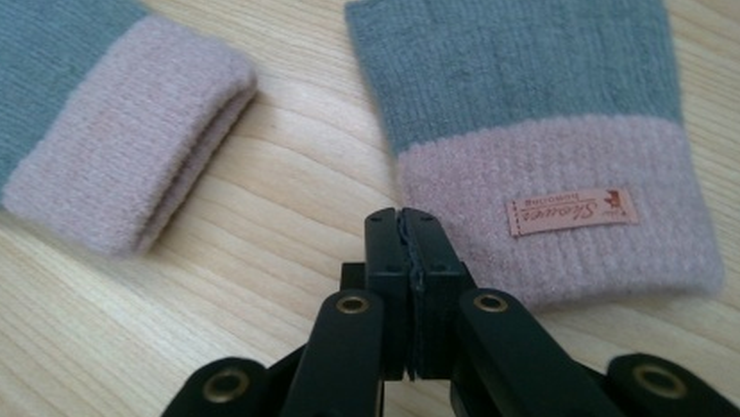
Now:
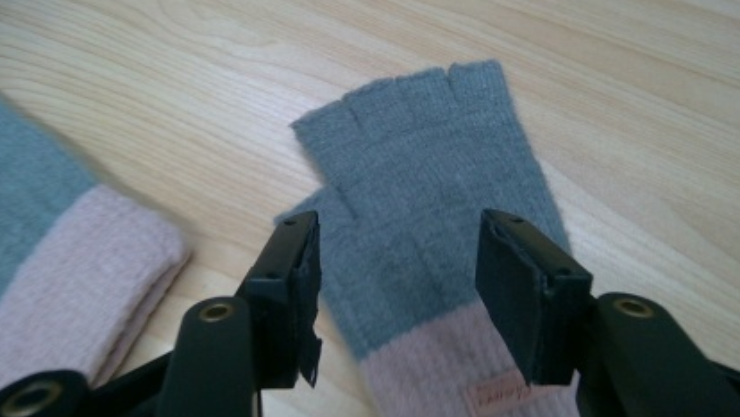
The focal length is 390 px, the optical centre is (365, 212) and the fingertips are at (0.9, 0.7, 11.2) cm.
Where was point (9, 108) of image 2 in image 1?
out of view
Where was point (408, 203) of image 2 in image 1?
[499, 12]
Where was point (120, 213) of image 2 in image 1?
[180, 37]
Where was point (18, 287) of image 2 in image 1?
[70, 112]
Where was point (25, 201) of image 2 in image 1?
[72, 35]
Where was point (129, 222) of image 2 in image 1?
[191, 45]
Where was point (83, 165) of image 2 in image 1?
[133, 0]
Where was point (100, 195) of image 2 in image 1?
[156, 22]
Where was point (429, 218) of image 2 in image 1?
[520, 31]
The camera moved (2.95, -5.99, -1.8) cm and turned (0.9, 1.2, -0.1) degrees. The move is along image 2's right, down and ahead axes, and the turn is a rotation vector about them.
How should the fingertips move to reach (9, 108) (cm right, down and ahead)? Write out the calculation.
Same point in image 1: out of view, so can't triangulate
Estimated depth ≈ 18.2 cm
Right of the camera ≈ -16.8 cm
Down from the camera ≈ -4.9 cm
From the fingertips = (right, down, depth) - fingertips = (-16.8, -4.9, 18.2) - (0.9, 0.7, 11.2) = (-17.7, -5.6, 7.0) cm
Between the fingers? no
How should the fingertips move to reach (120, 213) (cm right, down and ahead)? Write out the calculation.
Same point in image 1: (180, 37)
Lens distortion: small
With the camera's turn undone = (180, 37) rotated by (-0.9, -1.2, 0.1) degrees = (172, 42)
Disparity in y = 42 - 213 = -171 px
Pixels from centre = 42 - 212 = -170 px
Depth = (focal length × move down - pixels from centre × move ahead) / disparity = (390 × (-5.99) - (-170) × (-1.8)) / (-171) = (-2336.1 - 306) / (-171) = -2642.1 / (-171) = 15.5 cm
Right of the camera = (x - centre x) × depth / focal length = (120 - 365) × 15.5 / 390 = -9.7 cm
Down from the camera = (y - centre y) × depth / focal length = (213 - 212) × 15.5 / 390 = 0.0 cm
From the fingertips = (right, down, depth) - fingertips = (-9.7, 0.0, 15.5) - (0.9, 0.7, 11.2) = (-10.6, -0.7, 4.3) cm
Between the fingers? no
